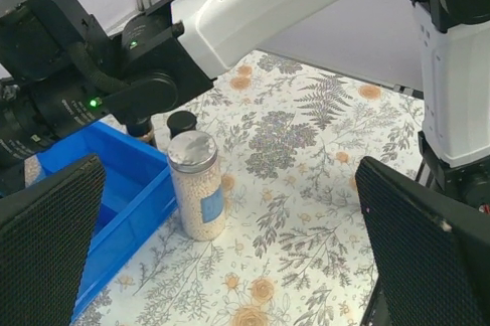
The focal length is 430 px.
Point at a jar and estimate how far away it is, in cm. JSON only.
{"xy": [196, 188], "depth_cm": 50.3}
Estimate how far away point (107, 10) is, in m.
1.012
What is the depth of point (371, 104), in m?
0.768
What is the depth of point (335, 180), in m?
0.641
